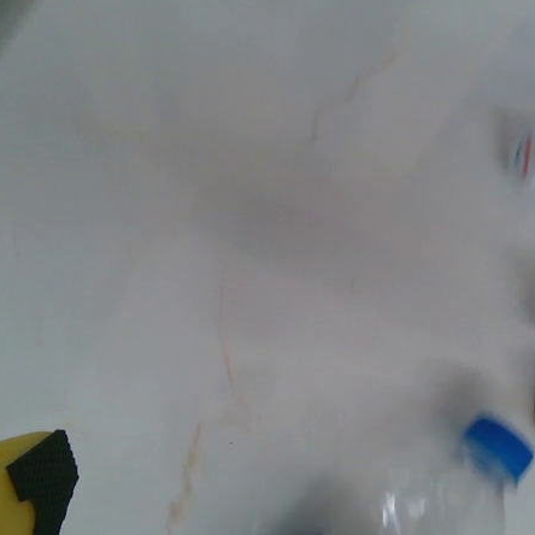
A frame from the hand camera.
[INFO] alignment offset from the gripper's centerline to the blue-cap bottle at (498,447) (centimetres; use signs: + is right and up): [9.0, -9.1]
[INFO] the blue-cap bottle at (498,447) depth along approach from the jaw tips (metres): 0.091
